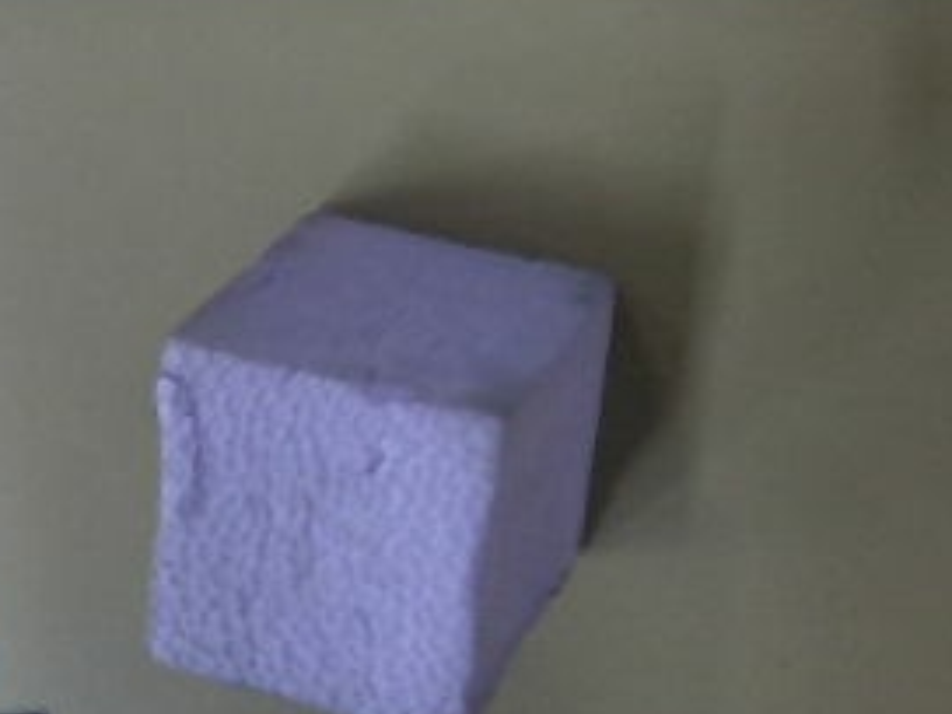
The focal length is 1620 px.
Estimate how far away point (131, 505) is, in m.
0.333
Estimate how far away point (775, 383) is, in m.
0.279
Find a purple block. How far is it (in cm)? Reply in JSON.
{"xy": [383, 400], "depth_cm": 22.6}
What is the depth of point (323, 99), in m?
0.292
